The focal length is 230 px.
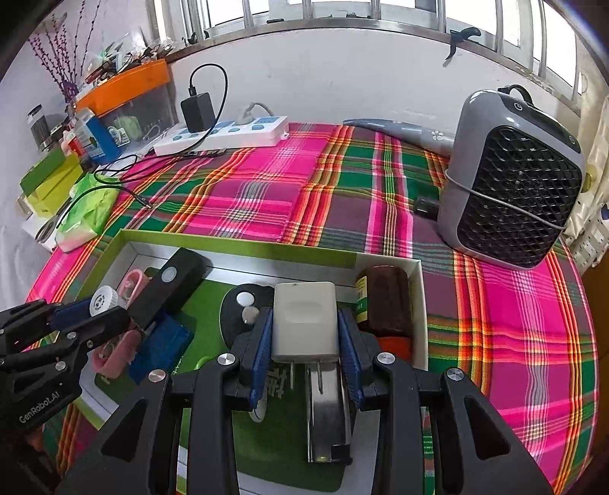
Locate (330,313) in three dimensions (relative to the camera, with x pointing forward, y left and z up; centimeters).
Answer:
(10.9, -1.3, -2.8)

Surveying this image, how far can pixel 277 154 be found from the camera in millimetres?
290

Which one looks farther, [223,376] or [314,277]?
[314,277]

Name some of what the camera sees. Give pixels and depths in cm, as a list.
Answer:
- plug adapter [305,320]: 10.8 cm

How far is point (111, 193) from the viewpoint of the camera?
0.829 ft

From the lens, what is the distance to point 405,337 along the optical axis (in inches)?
3.97

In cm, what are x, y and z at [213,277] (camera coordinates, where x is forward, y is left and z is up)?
(16.4, 6.6, -1.6)

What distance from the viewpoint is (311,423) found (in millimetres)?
93

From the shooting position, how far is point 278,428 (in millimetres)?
99

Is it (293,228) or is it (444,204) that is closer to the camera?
(444,204)

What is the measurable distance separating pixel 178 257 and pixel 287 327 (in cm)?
9.9

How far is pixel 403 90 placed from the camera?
1.186 feet

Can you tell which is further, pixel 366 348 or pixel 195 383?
pixel 366 348

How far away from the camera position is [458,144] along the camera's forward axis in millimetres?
117

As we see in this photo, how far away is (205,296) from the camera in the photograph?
0.154 meters

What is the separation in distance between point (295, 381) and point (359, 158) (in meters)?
0.256

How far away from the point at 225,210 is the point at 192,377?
176 millimetres

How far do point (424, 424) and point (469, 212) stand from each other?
137 mm
